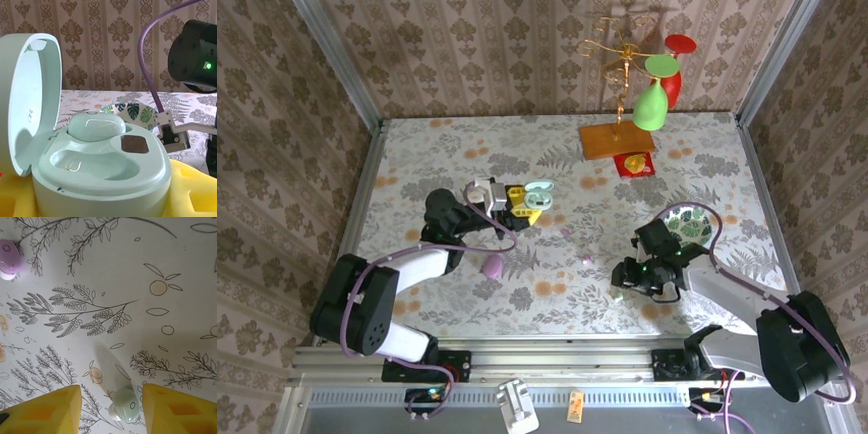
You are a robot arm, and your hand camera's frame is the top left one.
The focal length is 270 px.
The real-world length of the seated mint earbud at (96, 124) comes to approximately 2.1 centimetres.
The camera is separated from the seated mint earbud at (96, 124) by 9.9 centimetres.
